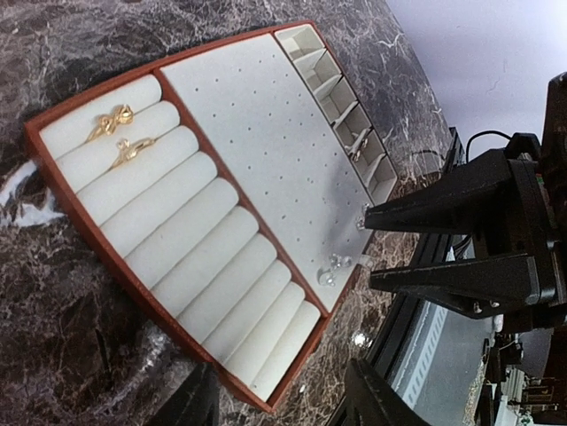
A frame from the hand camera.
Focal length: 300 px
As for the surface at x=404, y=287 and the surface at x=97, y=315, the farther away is the surface at x=404, y=287.
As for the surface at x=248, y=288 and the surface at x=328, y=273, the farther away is the surface at x=328, y=273.
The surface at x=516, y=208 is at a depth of 11.3 cm.
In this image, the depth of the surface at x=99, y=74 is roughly 11.6 cm.
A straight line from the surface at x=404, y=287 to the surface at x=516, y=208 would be 6.8 cm long.
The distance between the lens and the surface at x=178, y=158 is 11.6 cm.
